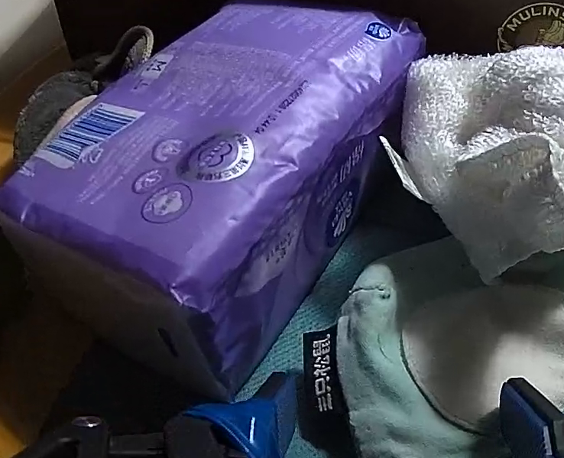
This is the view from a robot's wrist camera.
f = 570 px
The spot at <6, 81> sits 38.9 cm from the camera.
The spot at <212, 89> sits 19.4 cm from the camera.
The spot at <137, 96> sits 20.2 cm from the camera.
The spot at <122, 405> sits 17.9 cm from the camera.
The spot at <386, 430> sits 15.1 cm from the camera.
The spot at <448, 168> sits 17.5 cm from the camera.
